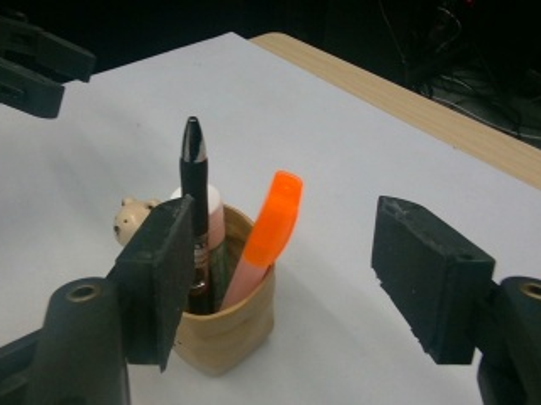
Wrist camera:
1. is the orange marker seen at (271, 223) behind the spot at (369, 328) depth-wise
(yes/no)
No.
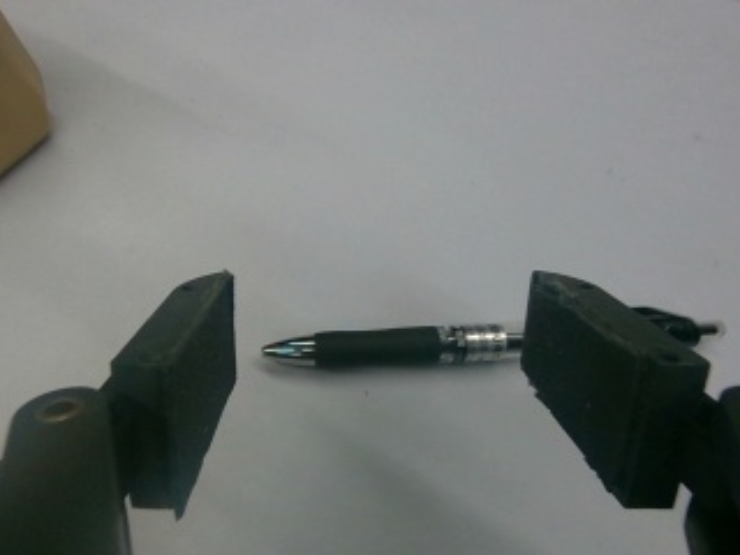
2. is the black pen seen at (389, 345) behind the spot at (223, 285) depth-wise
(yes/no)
Yes.
